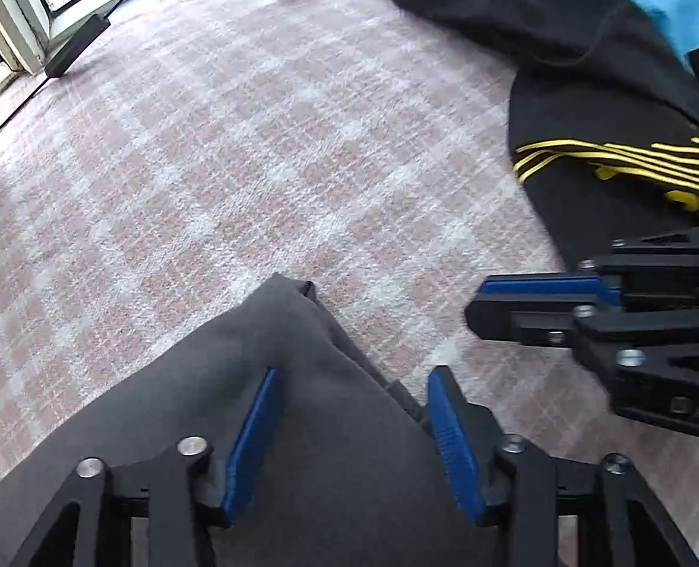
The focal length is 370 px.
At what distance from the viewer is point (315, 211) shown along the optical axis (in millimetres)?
177

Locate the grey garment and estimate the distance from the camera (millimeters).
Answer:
[325,410], 131 millimeters

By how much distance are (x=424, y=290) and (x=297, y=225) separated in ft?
0.224

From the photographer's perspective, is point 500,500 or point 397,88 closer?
point 500,500

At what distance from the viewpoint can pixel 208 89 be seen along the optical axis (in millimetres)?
201

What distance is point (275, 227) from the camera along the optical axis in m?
0.174

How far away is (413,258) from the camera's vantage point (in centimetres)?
17.2

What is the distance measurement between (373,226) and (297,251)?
3.8 centimetres

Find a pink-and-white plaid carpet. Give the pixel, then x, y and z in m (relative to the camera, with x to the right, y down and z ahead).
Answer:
(240,142), at (-0.061, -0.079, 0.187)

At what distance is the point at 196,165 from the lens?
0.601ft

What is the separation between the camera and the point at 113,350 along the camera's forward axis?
0.153 m

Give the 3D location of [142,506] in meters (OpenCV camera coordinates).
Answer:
(-0.048, 0.053, 0.064)

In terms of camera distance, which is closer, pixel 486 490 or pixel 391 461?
pixel 486 490

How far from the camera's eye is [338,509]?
11.4 centimetres

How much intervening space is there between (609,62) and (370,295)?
197 mm

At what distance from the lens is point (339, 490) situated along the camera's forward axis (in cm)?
11.7

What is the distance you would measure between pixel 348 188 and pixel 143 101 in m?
0.162

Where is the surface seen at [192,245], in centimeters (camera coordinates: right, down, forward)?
(-7.8, -1.9, 17.0)

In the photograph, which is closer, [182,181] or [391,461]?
[391,461]
